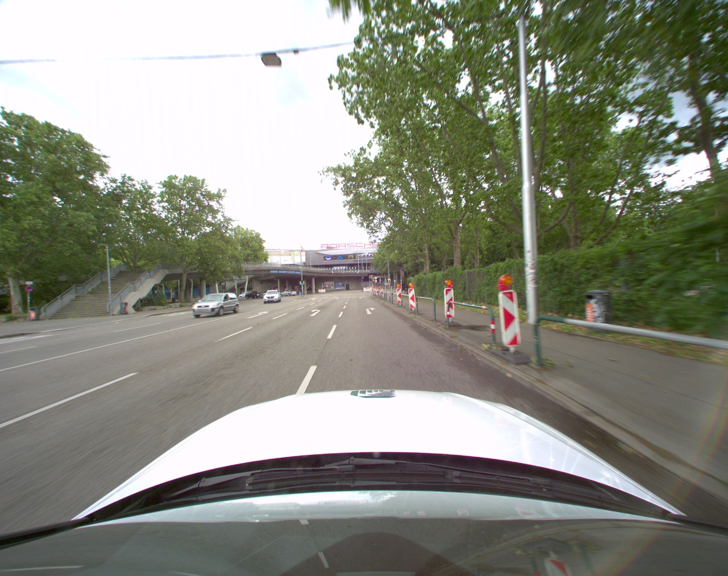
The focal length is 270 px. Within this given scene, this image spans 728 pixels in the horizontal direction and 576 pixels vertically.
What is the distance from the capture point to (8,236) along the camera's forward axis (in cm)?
1858

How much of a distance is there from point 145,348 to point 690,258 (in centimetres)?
1301

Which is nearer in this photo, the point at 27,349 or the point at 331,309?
the point at 27,349

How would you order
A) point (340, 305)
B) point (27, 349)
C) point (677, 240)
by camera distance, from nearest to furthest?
point (677, 240) < point (27, 349) < point (340, 305)

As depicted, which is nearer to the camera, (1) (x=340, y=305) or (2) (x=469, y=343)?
(2) (x=469, y=343)

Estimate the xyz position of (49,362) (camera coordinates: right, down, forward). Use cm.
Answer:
(-768, 179, 654)

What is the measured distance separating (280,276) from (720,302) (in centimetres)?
7570

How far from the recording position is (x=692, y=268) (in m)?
5.47

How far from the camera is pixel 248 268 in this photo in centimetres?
5192

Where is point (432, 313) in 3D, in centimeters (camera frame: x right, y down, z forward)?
(304, 127, 1298)

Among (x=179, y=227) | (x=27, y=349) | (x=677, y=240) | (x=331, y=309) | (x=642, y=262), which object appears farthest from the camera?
(x=179, y=227)

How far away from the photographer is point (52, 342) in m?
10.2

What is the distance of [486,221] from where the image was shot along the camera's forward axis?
44.6 ft

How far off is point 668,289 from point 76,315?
3529cm

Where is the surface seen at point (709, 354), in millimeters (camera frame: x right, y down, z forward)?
(5545, 1099, 4439)

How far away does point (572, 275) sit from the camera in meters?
8.59

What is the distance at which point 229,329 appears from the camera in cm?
1081

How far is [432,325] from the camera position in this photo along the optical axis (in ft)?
31.2

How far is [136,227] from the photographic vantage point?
34.4m

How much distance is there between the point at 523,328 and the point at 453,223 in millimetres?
12413

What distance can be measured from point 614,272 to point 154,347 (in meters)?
12.7

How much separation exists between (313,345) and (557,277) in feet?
26.8

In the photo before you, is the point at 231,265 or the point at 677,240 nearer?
the point at 677,240
